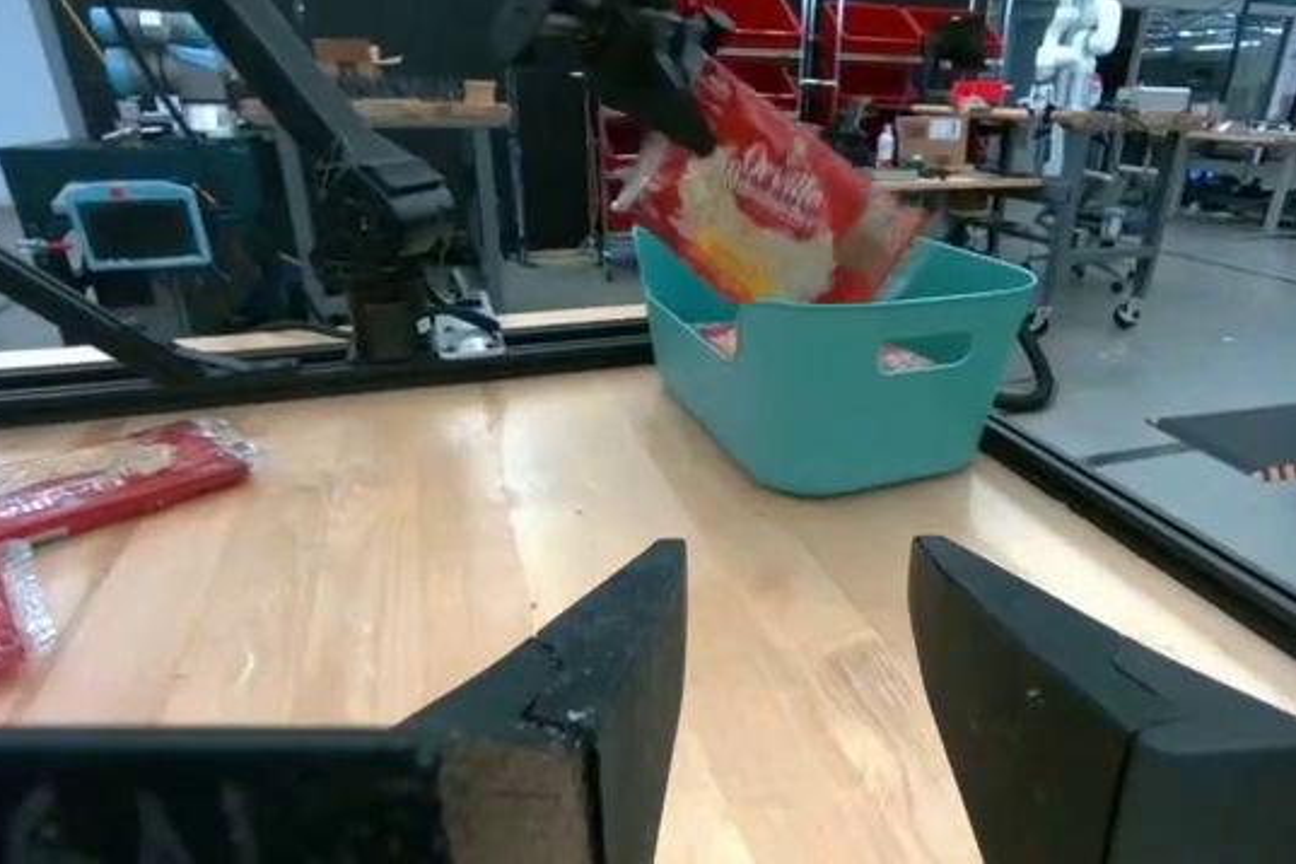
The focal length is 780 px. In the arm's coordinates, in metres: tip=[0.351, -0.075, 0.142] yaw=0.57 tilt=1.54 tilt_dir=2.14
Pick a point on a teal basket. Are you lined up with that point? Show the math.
Teal basket: pixel (831, 428)
Going straight down, the gripper lands: below the image
Error right in the image ≈ 0.049 m
Error up in the image ≈ 0.299 m
Image right, in the arm's axes = (cos(yaw), sin(yaw)) = (cos(0.57), sin(0.57)) = (0.842, 0.540)
Image up, in the arm's axes = (-sin(yaw), cos(yaw)) = (-0.540, 0.842)
Move = error right × image right + error up × image up = 0.049 × (0.842, 0.540) + 0.299 × (-0.540, 0.842) = (-0.120, 0.278) m
Goal = tip + move = (0.351, -0.075) + (-0.120, 0.278) = (0.231, 0.203) m
Distance to move = √((-0.120)² + 0.278²) = 0.303 m
Lined up (within 0.02 m)? 0.303 ≥ 0.02, so no
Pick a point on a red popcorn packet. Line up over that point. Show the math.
Red popcorn packet: pixel (768, 213)
Going straight down, the gripper lands: below the image
Error right in the image ≈ 0.015 m
Error up in the image ≈ 0.363 m
Image right, in the arm's axes = (cos(yaw), sin(yaw)) = (cos(0.57), sin(0.57)) = (0.842, 0.540)
Image up, in the arm's axes = (-sin(yaw), cos(yaw)) = (-0.540, 0.842)
Move = error right × image right + error up × image up = 0.015 × (0.842, 0.540) + 0.363 × (-0.540, 0.842) = (-0.183, 0.314) m
Goal = tip + move = (0.351, -0.075) + (-0.183, 0.314) = (0.168, 0.239) m
Distance to move = √((-0.183)² + 0.314²) = 0.363 m
Lined up before the move (within 0.02 m)? 0.363 ≥ 0.02, so no
